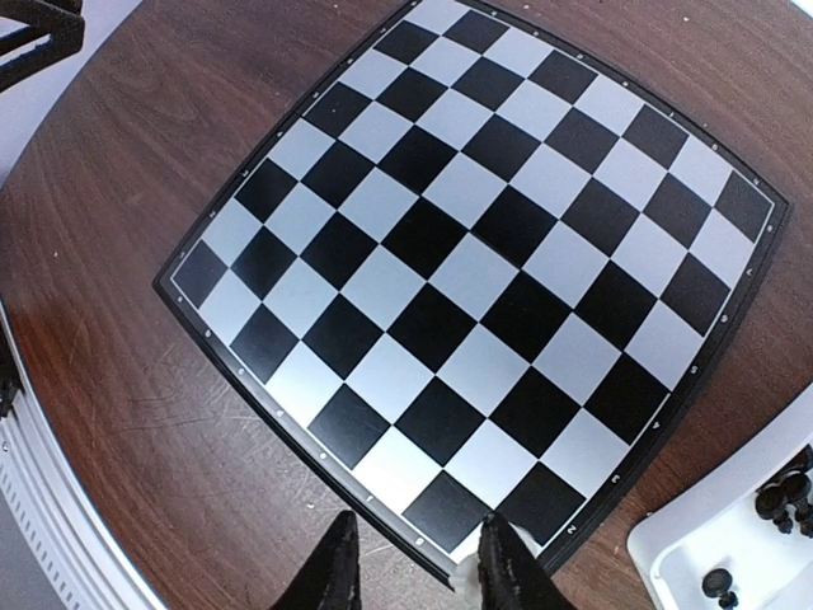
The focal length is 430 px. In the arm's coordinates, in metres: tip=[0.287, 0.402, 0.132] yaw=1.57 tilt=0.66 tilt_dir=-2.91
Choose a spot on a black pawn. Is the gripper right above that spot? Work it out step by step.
Black pawn: pixel (718, 583)
Where the gripper would land: (458, 467)
Offset right in the image ≈ 0.138 m
Offset up in the image ≈ -0.081 m
Image right, in the arm's axes = (cos(yaw), sin(yaw)) = (cos(1.57), sin(1.57)) = (0.001, 1.000)
Image up, in the arm's axes = (-sin(yaw), cos(yaw)) = (-1.000, 0.001)
Move = offset right × image right + offset up × image up = 0.138 × (0.001, 1.000) + (-0.081) × (-1.000, 0.001) = (0.081, 0.138) m
Target = tip + move = (0.287, 0.402) + (0.081, 0.138) = (0.368, 0.540) m
Distance to move = √(0.081² + 0.138²) = 0.160 m
Lined up (within 0.02 m)? 0.160 ≥ 0.02, so no
